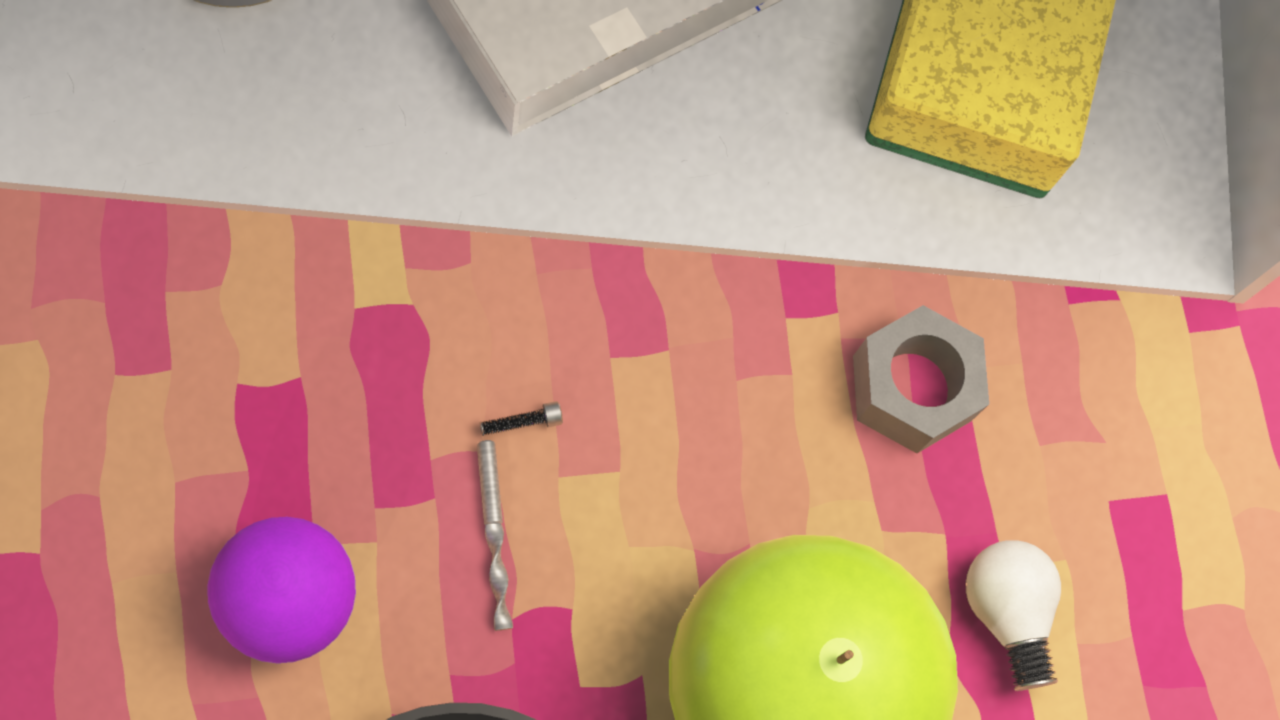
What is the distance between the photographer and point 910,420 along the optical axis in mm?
561

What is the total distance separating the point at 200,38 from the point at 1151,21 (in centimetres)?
33.1

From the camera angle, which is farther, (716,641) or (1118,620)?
(1118,620)

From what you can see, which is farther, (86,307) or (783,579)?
(86,307)

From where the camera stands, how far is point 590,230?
0.58 m

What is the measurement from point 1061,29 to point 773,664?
0.24m

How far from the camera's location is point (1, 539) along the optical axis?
53.9 centimetres

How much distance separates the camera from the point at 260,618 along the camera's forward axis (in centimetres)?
50.2

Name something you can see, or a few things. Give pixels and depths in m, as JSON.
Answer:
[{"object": "bolt", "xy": [525, 419], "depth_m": 0.562}, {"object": "ball", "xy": [281, 590], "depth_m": 0.501}]

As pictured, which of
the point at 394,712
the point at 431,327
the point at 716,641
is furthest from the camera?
the point at 431,327

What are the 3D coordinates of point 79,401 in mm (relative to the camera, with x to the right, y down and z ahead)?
(-175, 13, 554)

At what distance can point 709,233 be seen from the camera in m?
0.59

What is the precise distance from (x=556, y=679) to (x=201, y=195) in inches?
7.59

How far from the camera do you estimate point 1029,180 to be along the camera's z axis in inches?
23.40

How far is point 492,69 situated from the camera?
0.57 metres

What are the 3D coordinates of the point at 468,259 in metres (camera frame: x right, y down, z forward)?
(-0.056, -0.033, 0.582)

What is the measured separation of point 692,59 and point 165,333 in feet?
0.65

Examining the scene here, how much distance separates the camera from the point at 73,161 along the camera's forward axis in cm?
57.2
